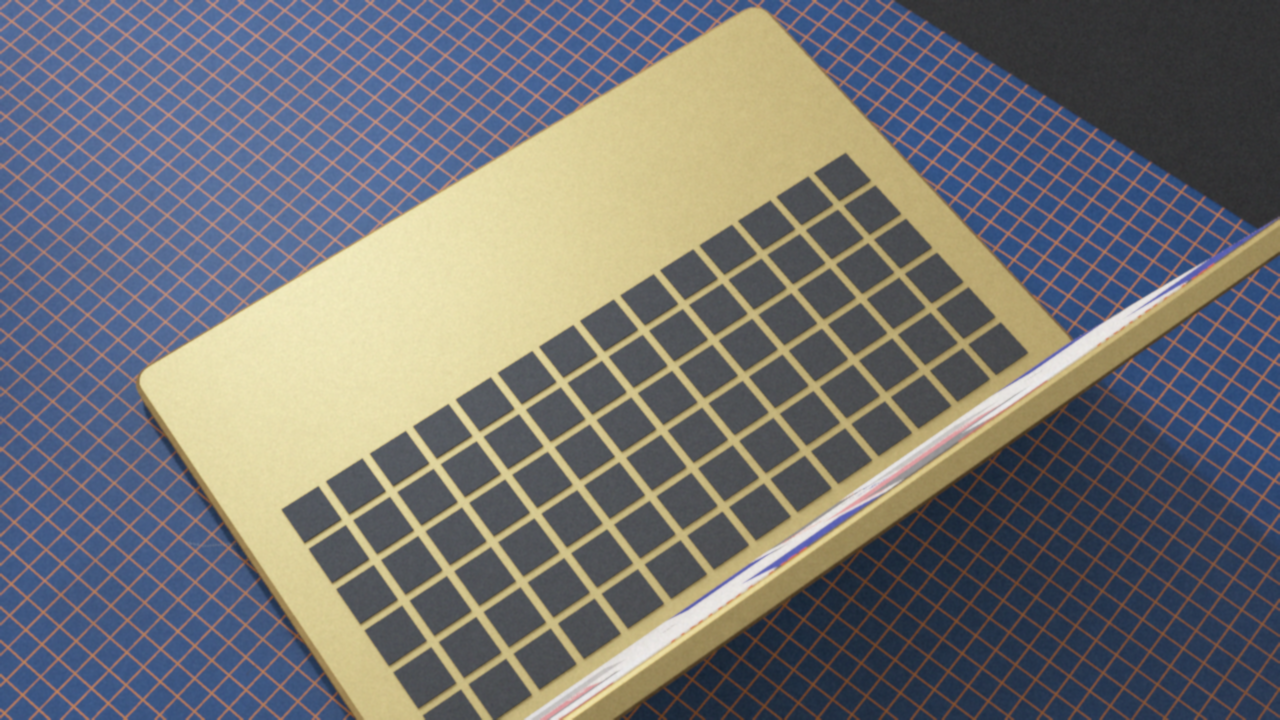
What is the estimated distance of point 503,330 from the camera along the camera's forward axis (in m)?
0.733

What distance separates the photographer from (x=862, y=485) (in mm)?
703

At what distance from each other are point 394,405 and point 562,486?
72mm

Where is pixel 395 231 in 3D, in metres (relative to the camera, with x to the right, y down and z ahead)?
(-0.096, -0.051, 0.753)

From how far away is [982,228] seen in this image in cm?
76.7

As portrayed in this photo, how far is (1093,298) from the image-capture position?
75.2 centimetres

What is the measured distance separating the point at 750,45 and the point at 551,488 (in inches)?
8.42

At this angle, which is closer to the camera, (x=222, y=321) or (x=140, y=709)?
(x=140, y=709)

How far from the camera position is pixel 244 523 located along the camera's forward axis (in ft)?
2.289

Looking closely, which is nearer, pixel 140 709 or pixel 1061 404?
pixel 1061 404

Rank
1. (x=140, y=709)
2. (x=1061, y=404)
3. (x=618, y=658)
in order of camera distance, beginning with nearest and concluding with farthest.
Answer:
(x=1061, y=404), (x=618, y=658), (x=140, y=709)

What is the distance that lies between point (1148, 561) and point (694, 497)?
0.168 metres

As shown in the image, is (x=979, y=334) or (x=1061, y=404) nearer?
(x=1061, y=404)

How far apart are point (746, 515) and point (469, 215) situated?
0.166 meters

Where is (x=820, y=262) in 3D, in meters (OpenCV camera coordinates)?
(0.070, -0.038, 0.745)

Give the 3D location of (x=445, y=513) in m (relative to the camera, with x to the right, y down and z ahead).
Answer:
(-0.071, 0.056, 0.699)

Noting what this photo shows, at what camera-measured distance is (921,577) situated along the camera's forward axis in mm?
700

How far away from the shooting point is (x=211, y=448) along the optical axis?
711mm

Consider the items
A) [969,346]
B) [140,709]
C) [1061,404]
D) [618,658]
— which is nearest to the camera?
[1061,404]

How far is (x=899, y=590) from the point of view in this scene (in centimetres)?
69.8

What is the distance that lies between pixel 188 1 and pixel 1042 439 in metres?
0.402

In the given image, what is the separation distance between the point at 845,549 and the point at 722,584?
6.10 inches

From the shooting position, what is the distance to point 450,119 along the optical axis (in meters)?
0.791
